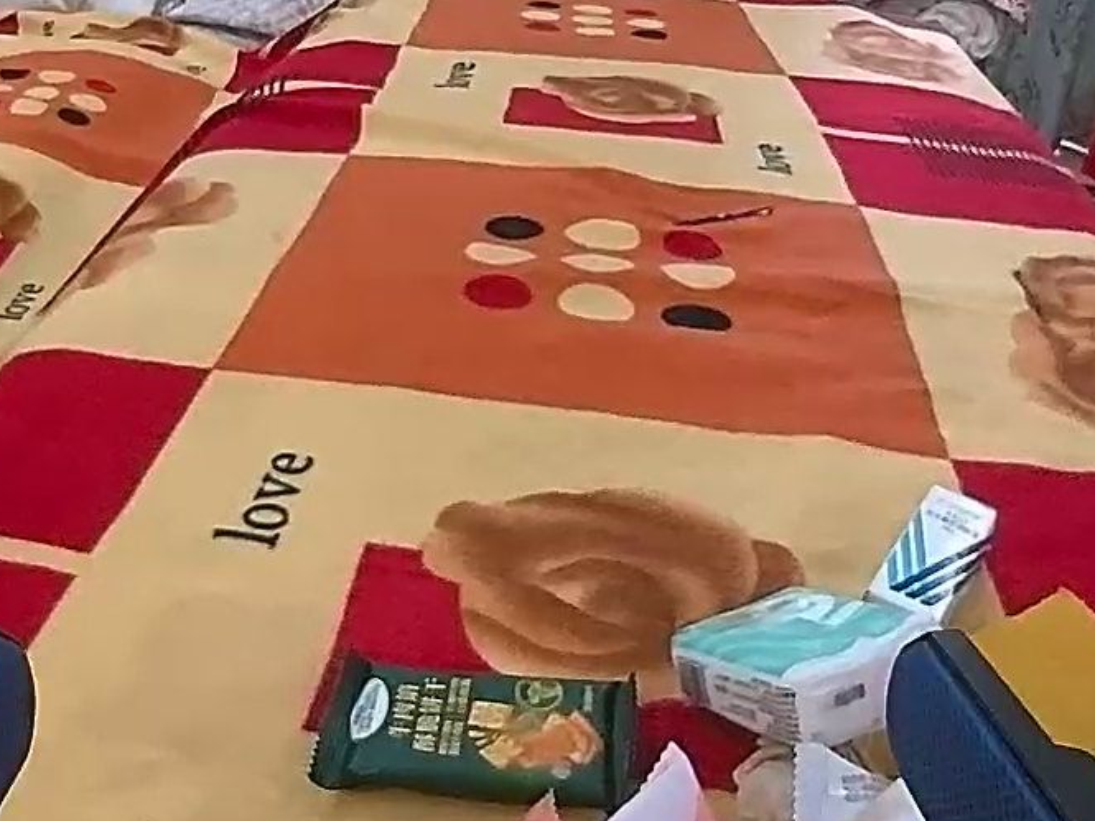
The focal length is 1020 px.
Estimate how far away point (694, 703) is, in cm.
30.2
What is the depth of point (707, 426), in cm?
42.2
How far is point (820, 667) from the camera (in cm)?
24.3
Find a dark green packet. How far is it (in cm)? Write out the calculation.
Position in the image: (443, 731)
Opposite edges: (320, 719), (632, 745)
Span in the image = sqrt((632 - 320)^2 + (745 - 719)^2) = 313 px
Actual span ≈ 9.2 cm
Distance = focal length * actual span / span in the image = 1020 * 9.2 / 313 = 30.0 cm
